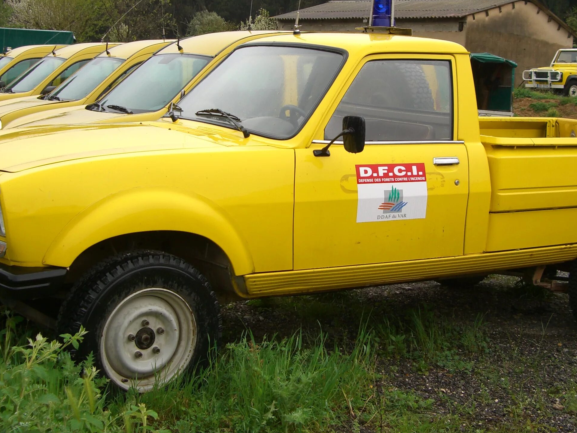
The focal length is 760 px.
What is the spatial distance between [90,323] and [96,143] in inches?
38.4

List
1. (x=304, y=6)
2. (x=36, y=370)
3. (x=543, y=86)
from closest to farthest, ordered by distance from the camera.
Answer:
(x=36, y=370) < (x=543, y=86) < (x=304, y=6)

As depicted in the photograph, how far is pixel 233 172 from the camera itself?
13.0 feet

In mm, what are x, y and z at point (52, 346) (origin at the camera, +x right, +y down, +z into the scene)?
(-864, 475, 2867)

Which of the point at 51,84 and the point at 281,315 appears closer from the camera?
the point at 281,315

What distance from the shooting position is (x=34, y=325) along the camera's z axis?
14.4ft

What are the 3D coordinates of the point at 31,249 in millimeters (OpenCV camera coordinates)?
(-1160, 147, 3523)

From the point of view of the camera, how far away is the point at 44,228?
3.54 m

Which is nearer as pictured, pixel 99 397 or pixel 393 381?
pixel 99 397

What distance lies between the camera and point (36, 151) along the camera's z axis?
3.90m

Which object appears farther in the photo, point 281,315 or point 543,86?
point 543,86

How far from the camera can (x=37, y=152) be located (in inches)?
153

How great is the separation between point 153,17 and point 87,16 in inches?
310

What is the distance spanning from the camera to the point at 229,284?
13.8 feet

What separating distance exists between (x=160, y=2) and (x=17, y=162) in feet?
78.8

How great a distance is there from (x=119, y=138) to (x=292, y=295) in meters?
1.36

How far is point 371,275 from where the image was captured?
175 inches

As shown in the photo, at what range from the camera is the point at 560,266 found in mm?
5492

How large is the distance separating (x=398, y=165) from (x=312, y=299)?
1780mm

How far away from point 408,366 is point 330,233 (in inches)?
44.8

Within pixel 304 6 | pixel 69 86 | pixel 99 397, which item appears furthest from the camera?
pixel 304 6

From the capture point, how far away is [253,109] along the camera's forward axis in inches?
178

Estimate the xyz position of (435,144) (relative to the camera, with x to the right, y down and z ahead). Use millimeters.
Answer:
(903, -438, 4576)
